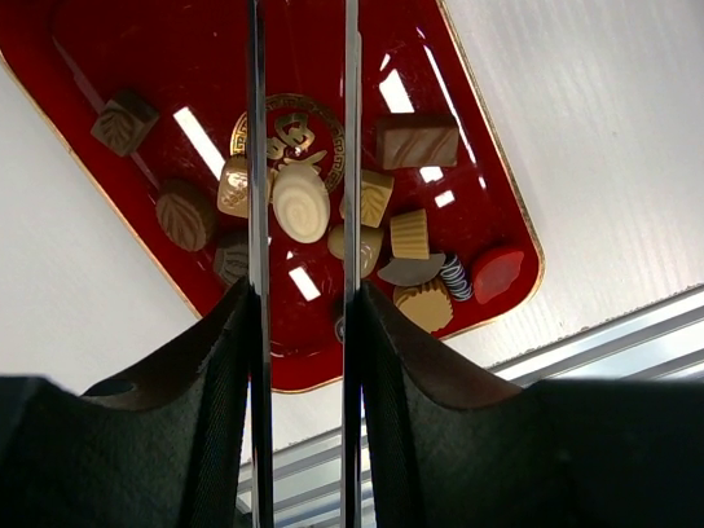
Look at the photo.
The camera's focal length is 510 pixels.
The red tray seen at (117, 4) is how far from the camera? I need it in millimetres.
Somewhere near 213 millimetres.

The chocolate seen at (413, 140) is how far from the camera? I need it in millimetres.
Somewhere near 219 millimetres.

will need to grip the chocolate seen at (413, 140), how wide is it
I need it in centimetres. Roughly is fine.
It measures about 2 centimetres.

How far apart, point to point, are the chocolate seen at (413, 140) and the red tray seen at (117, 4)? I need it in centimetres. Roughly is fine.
Close to 14 centimetres.

